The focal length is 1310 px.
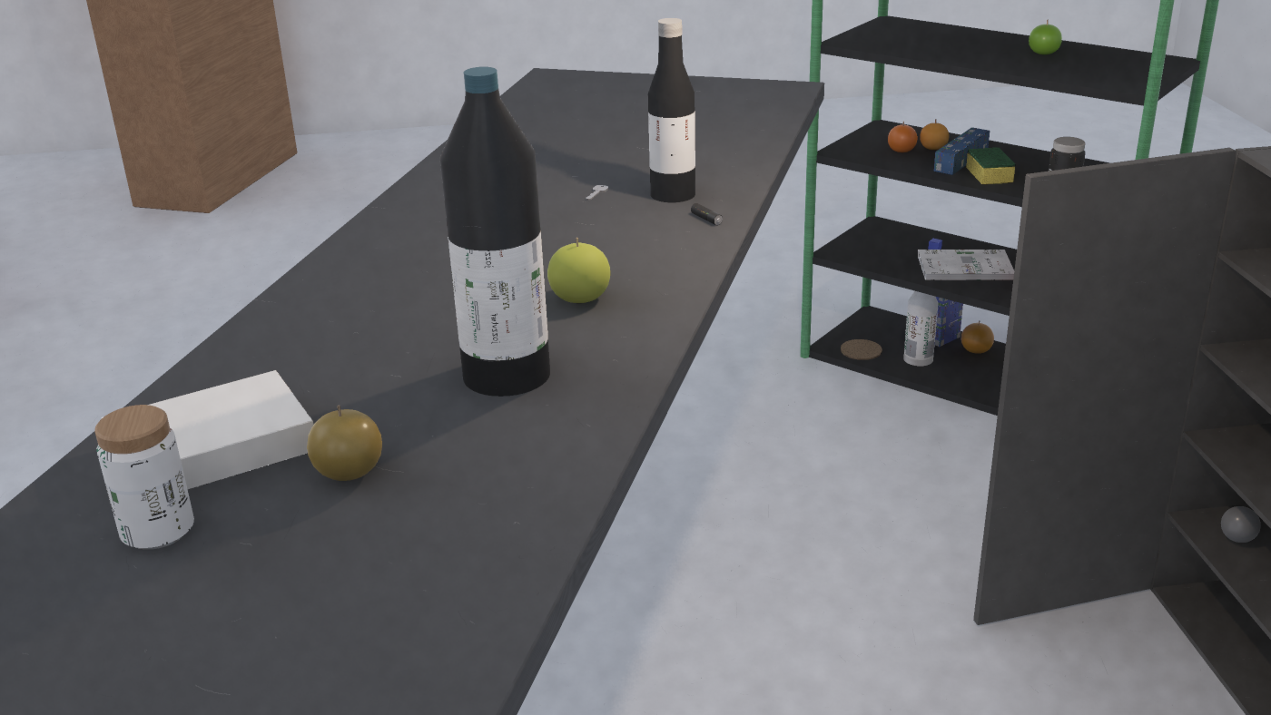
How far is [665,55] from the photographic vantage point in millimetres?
1643

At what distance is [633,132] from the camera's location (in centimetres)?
197.5

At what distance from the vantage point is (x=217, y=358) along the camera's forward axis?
1370mm

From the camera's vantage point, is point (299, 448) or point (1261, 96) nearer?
point (299, 448)

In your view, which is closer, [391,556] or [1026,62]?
[391,556]

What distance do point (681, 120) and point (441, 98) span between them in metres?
2.98

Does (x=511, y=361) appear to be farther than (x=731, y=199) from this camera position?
No

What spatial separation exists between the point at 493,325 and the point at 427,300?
10.09 inches

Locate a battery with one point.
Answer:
[706, 214]

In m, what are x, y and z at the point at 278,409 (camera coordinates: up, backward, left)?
(-0.048, -1.207, 0.329)

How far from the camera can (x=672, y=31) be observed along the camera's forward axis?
1.63m

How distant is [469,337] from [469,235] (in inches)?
4.30

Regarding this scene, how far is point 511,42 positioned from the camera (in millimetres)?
4435

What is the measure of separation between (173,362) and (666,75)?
5.979 ft

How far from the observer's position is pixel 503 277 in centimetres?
122.3

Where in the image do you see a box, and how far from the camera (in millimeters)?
[237,427], 1180 millimeters

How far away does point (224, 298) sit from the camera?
3344mm

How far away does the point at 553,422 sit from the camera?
4.054ft

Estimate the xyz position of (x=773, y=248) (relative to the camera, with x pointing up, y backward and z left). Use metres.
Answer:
(0.294, -3.523, -0.373)
